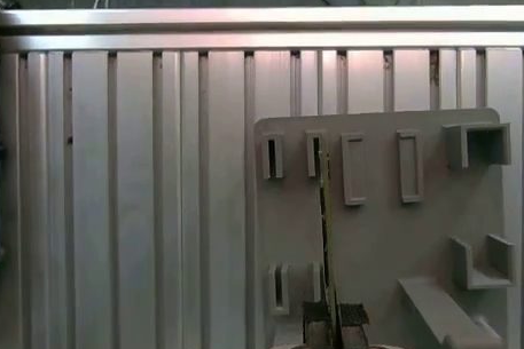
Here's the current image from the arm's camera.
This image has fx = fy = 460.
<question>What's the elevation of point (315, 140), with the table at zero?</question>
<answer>2.3 cm</answer>
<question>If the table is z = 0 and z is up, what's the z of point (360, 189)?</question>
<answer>1.6 cm</answer>
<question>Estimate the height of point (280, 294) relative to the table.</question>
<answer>2.0 cm</answer>
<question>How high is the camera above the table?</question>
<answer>39.1 cm</answer>
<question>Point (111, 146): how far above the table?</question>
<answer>0.0 cm</answer>
